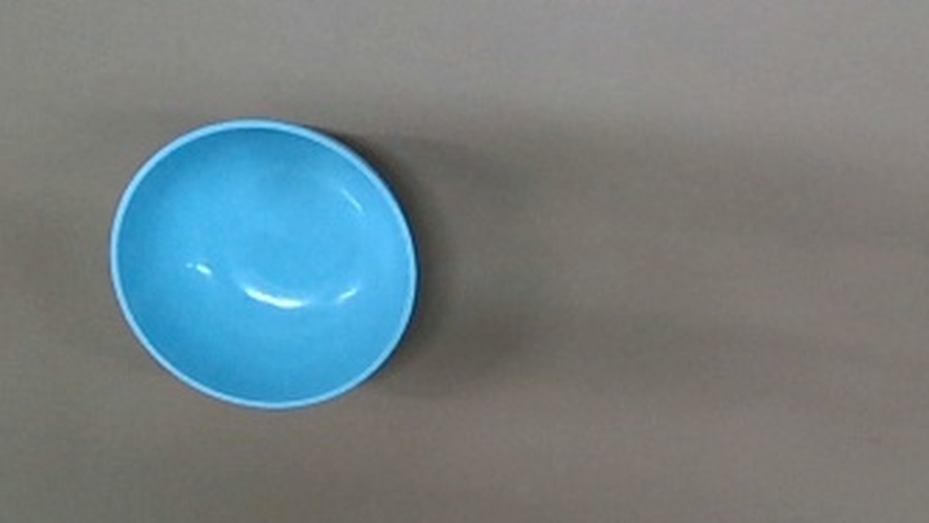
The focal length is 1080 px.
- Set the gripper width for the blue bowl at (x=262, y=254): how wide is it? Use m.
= 0.134
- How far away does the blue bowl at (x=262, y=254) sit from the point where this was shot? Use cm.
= 52.5
